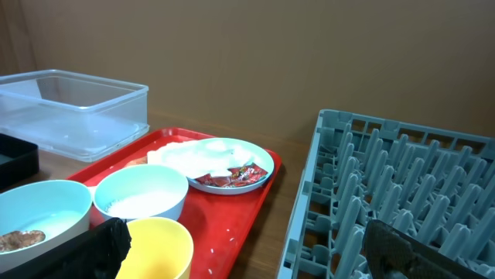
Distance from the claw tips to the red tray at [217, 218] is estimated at 28.1 cm.
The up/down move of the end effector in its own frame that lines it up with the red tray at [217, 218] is 18.3 cm down.
